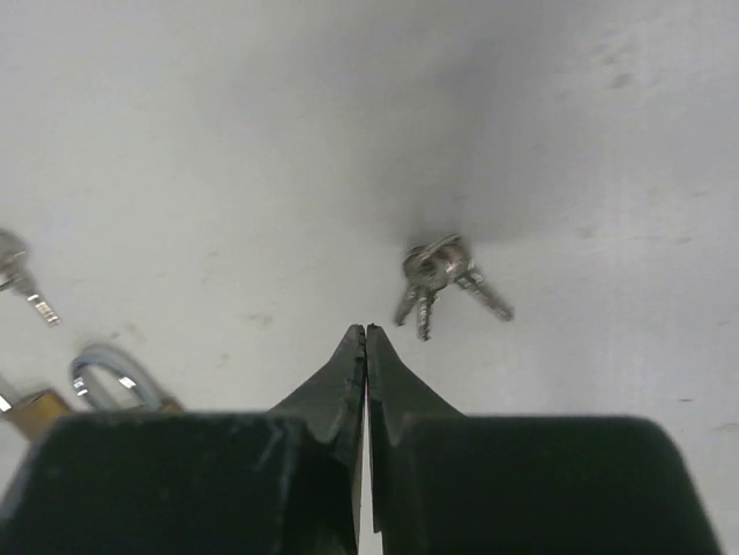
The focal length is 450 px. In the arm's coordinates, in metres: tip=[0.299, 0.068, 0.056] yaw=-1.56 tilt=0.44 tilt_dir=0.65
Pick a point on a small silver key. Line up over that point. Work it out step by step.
Small silver key: pixel (14, 276)
Where the gripper would land: (395, 273)
Offset right in the picture: about -0.217 m
Offset up in the picture: about -0.035 m
Picture right, in the arm's axes = (cos(yaw), sin(yaw)) = (cos(-1.56), sin(-1.56)) = (0.011, -1.000)
Picture up, in the arm's axes = (-sin(yaw), cos(yaw)) = (1.000, 0.011)
Move = offset right * picture right + offset up * picture up = -0.217 * (0.011, -1.000) + (-0.035) * (1.000, 0.011) = (-0.037, 0.217) m
Goal = tip + move = (0.299, 0.068) + (-0.037, 0.217) = (0.262, 0.285) m
Length of the move = sqrt((-0.037)^2 + 0.217^2) = 0.220 m
Lined up to begin with (within 0.02 m)? 0.220 >= 0.02, so no
